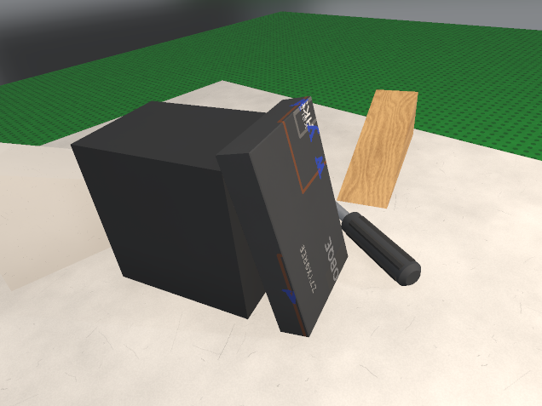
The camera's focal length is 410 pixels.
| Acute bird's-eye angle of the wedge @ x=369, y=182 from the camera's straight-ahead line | 27° |
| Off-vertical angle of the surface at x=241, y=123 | 90° |
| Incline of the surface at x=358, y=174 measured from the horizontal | 18° |
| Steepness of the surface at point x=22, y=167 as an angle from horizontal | 26° |
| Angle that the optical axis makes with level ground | 34° |
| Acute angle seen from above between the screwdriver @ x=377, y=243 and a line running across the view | 65° |
